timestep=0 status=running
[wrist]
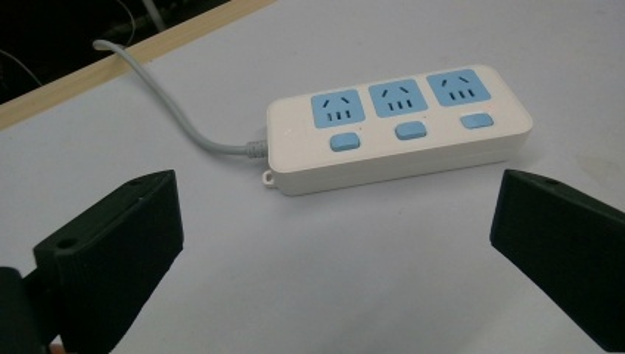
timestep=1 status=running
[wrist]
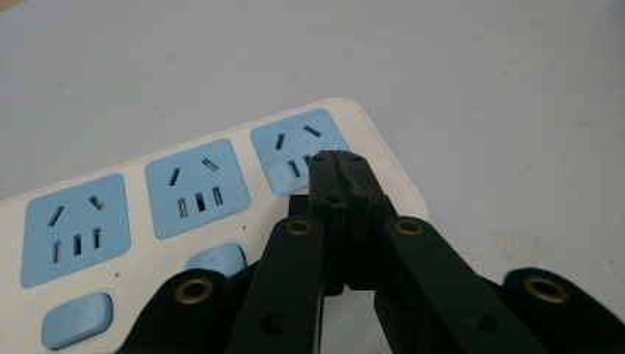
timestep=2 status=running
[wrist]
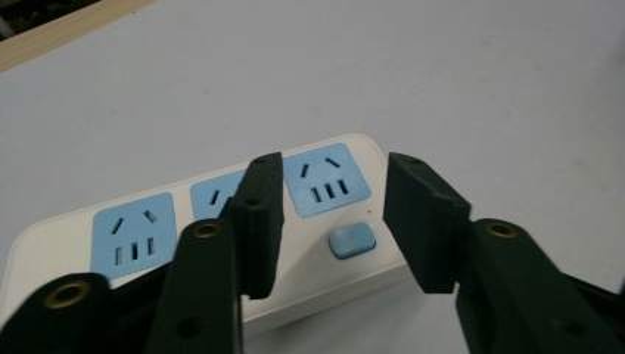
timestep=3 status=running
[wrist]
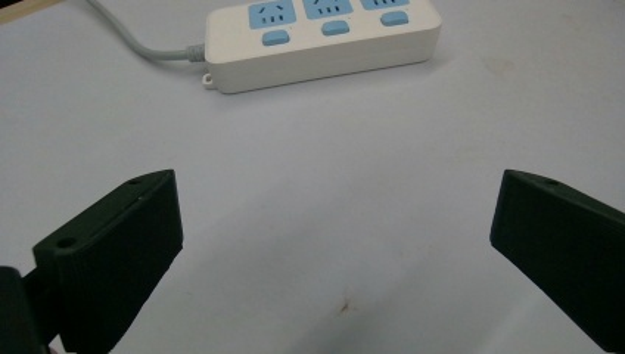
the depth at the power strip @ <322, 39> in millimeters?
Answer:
219 millimetres
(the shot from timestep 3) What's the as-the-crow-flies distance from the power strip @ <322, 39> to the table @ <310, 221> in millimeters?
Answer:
127 millimetres
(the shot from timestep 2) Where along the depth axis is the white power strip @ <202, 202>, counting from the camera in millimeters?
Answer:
141 millimetres
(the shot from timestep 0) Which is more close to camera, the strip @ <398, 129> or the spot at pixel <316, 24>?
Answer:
the strip @ <398, 129>
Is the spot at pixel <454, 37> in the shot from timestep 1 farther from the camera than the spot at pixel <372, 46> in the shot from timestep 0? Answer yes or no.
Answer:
no
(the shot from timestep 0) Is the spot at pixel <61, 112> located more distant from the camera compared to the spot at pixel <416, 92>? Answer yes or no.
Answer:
yes
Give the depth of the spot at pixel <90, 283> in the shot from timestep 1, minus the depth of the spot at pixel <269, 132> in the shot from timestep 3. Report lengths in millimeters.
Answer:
-114 millimetres
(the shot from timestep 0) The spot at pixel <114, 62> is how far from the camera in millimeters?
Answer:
362 millimetres
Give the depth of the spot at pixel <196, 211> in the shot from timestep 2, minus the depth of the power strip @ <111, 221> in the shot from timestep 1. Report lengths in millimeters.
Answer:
28 millimetres
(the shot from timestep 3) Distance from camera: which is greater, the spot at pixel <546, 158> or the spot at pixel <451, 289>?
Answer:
the spot at pixel <546, 158>
